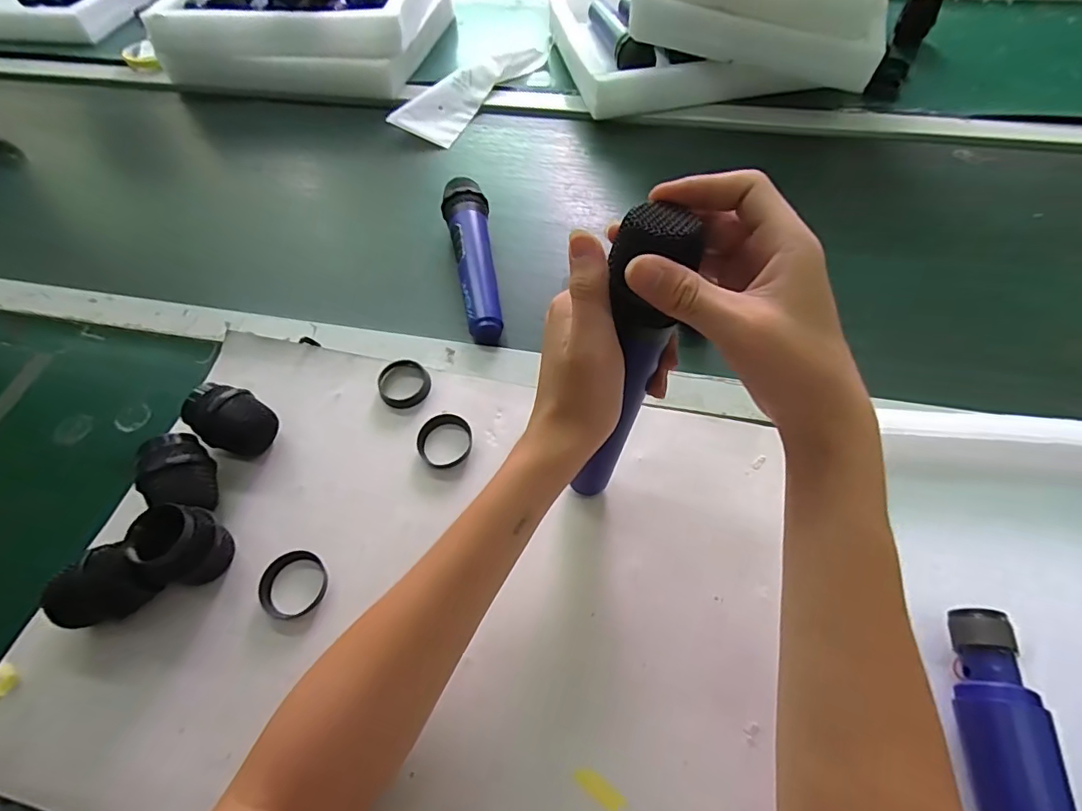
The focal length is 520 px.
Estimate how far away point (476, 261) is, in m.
0.485
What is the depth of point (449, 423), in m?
0.403
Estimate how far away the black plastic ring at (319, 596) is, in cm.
35.4
